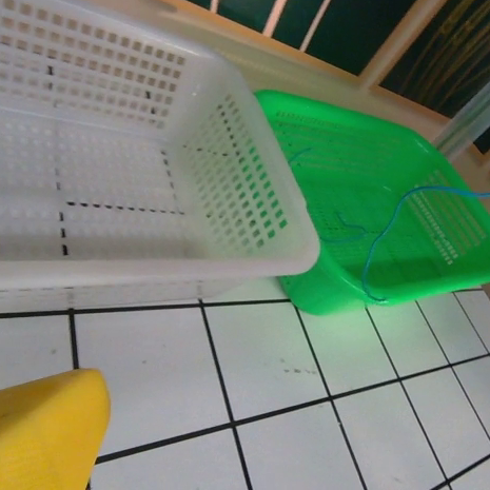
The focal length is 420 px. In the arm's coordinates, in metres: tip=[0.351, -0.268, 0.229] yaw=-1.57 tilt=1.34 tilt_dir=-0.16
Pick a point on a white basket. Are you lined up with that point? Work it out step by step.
White basket: pixel (130, 165)
Where the gripper would land if it went straight down: below the picture
Error right in the picture ≈ -0.072 m
Error up in the picture ≈ 0.292 m
Picture right, in the arm's axes = (cos(yaw), sin(yaw)) = (cos(-1.57), sin(-1.57)) = (0.001, -1.000)
Picture up, in the arm's axes = (-sin(yaw), cos(yaw)) = (1.000, 0.001)
Move = error right * picture right + error up * picture up = -0.072 * (0.001, -1.000) + 0.292 * (1.000, 0.001) = (0.292, 0.072) m
Target = tip + move = (0.351, -0.268) + (0.292, 0.072) = (0.643, -0.196) m
Distance to move = sqrt(0.292^2 + 0.072^2) = 0.301 m
Lined up (within 0.02 m)? 0.301 >= 0.02, so no
